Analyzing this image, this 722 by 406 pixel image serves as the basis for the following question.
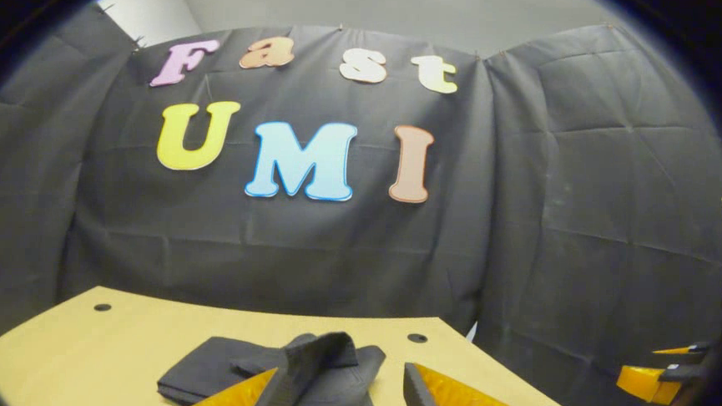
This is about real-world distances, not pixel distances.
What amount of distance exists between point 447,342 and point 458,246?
18.95 inches

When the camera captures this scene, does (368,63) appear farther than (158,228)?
Yes

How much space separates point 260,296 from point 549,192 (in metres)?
1.23

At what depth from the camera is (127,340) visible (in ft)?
1.14

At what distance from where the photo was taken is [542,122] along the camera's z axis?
0.94 metres

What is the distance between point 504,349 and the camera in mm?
878

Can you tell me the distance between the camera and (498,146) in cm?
105.6

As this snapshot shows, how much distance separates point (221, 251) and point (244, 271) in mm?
120

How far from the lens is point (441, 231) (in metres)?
1.01

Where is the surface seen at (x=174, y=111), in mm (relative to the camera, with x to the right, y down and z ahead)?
(-761, -485, 873)

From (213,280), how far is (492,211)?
3.765 feet

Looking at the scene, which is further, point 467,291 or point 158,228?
point 467,291

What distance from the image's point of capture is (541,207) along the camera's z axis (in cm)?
92.1

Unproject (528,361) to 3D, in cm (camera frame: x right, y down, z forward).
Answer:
(73.3, 70.1, 76.7)

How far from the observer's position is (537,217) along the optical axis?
3.025 feet

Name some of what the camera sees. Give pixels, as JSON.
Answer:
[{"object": "jeans", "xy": [288, 397]}]

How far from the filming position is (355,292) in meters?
0.92
